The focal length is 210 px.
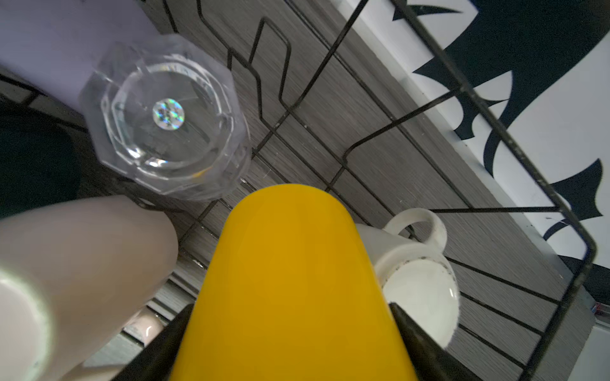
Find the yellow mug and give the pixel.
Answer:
[290, 280]

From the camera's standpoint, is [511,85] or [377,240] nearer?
[377,240]

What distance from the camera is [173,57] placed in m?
0.097

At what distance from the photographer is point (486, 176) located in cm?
31.8

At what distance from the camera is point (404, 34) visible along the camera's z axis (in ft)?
0.827

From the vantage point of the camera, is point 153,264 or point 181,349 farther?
point 153,264

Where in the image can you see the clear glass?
(165,115)

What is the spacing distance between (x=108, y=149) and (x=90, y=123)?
0.039ft

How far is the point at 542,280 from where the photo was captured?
32.6 centimetres

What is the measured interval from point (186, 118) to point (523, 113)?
341 mm

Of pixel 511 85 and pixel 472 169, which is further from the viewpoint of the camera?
pixel 472 169

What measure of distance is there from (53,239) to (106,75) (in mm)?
68

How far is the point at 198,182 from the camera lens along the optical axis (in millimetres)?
103

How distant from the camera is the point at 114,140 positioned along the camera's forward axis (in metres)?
0.094

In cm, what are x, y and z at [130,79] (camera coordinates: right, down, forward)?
(-7.1, -4.7, 9.5)

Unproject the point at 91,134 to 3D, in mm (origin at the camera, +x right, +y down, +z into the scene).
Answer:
(-84, -23, 90)

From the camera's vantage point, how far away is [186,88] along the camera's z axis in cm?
9.9

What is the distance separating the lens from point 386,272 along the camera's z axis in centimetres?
13.5
